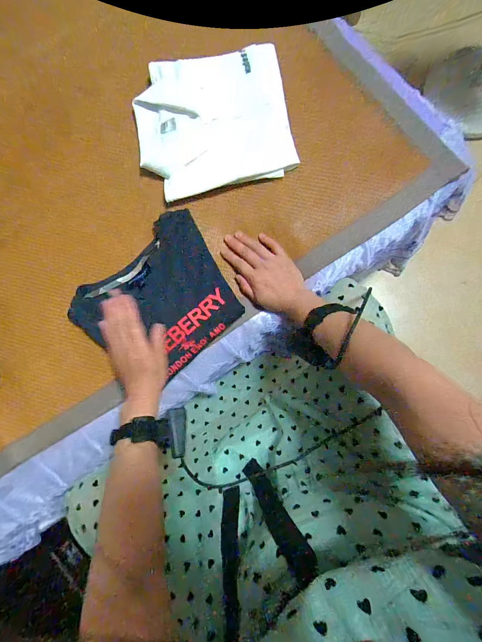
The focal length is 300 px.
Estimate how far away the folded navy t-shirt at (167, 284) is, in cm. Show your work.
Endpoints: (69, 321), (191, 214)
Real size ≈ 27.5 cm
Apparent size = √((191 − 69)² + (321 − 214)²) = 162 px
Distance = focal length × real size ÷ apparent size = 300 × 27.5 ÷ 162 = 50.9 cm
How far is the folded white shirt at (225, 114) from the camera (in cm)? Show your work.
Endpoints: (137, 139), (286, 106)
Real size ≈ 26.4 cm
Apparent size = √((286 − 137)² + (139 − 106)²) = 153 px
Distance = focal length × real size ÷ apparent size = 300 × 26.4 ÷ 153 = 51.8 cm
